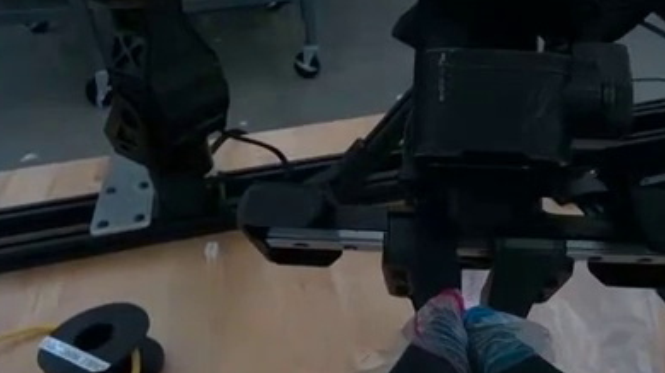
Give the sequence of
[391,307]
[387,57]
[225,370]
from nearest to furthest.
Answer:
1. [225,370]
2. [391,307]
3. [387,57]

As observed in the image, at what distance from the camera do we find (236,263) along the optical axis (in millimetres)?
493

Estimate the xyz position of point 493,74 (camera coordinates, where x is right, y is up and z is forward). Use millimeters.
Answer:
(49, 34, 165)

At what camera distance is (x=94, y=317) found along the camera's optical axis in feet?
1.307

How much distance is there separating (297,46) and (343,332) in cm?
281.8

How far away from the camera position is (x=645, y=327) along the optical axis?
1.228ft

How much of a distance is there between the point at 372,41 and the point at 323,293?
280.5 cm

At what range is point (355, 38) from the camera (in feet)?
10.397

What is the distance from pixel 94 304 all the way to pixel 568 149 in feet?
1.369

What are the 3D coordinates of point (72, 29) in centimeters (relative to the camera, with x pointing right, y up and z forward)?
(-149.3, 90.1, 356.5)

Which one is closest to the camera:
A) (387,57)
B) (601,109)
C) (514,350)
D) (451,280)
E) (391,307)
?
(514,350)

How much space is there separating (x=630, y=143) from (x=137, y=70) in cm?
47.3

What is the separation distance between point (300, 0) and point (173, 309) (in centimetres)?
270.0

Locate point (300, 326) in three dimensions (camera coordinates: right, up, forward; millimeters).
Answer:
(-23, -107, 422)

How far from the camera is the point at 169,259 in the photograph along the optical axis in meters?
0.506

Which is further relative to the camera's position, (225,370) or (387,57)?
(387,57)

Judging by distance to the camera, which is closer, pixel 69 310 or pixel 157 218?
pixel 69 310

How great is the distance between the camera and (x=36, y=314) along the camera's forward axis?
46.7cm

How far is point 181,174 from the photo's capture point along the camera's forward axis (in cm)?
50.2

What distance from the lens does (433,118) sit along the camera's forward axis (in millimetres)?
168

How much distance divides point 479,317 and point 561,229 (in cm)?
12.1

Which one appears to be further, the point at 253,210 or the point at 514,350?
the point at 253,210

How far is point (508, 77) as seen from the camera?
0.164 m
